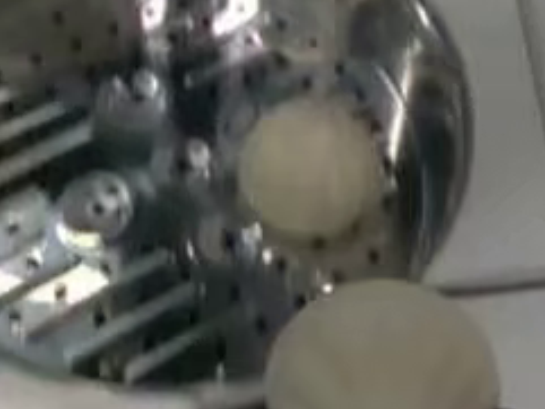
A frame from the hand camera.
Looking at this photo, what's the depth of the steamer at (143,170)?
42.9cm
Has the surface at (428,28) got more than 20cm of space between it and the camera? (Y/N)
Y
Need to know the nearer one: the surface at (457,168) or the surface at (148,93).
The surface at (457,168)
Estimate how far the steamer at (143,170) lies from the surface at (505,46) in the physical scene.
41.0cm
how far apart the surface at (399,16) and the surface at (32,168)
22.0cm
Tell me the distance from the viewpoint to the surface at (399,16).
41.5cm
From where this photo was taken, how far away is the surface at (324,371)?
22.6cm
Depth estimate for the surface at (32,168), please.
42.5cm
